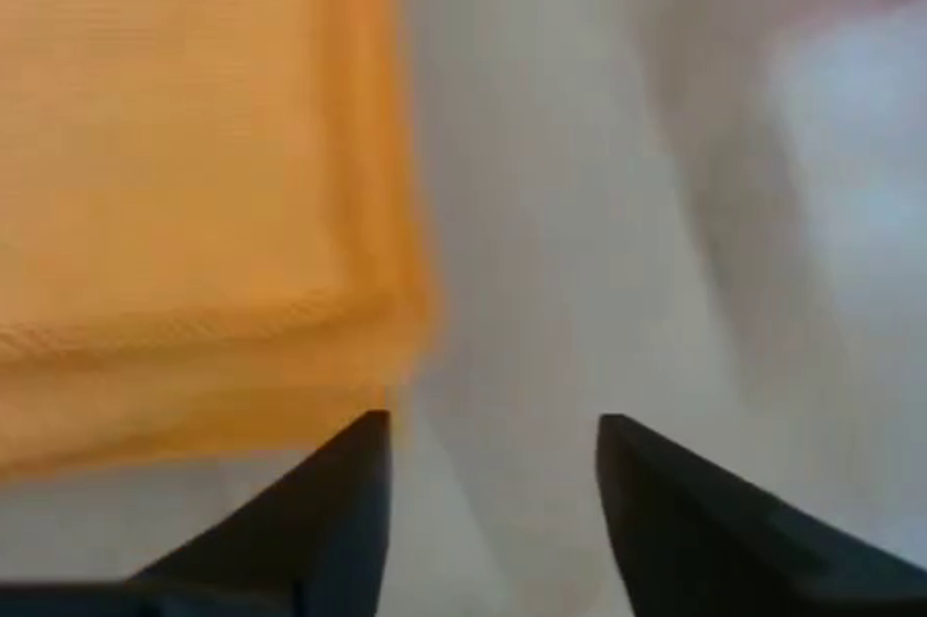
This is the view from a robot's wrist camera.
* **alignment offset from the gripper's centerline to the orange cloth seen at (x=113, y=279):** left: 2.9 in, up: 0.8 in
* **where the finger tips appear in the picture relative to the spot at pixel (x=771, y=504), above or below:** above
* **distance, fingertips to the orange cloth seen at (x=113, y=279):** 3.1 in
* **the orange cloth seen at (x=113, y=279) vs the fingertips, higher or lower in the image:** higher
